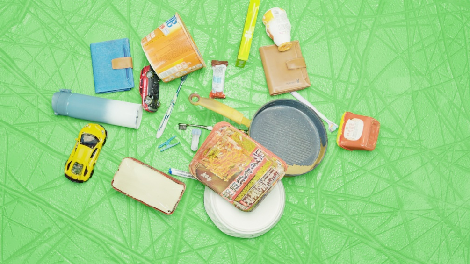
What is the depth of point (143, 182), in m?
1.009
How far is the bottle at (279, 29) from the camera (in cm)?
108.1
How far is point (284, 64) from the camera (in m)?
1.075
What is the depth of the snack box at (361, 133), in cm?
105.1
